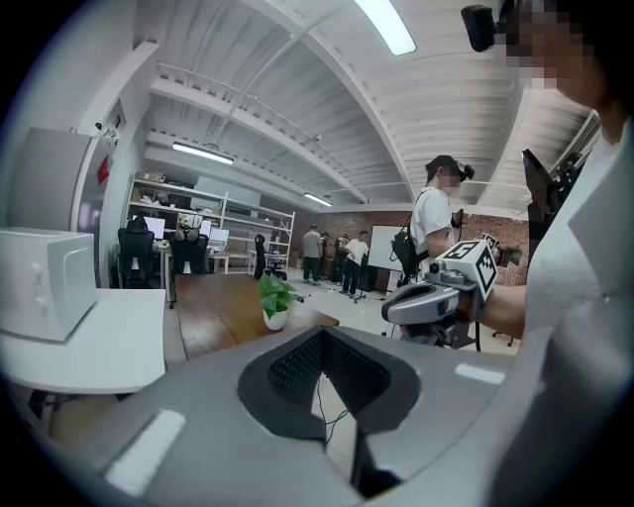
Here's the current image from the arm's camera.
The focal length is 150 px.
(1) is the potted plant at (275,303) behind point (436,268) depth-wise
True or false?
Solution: true
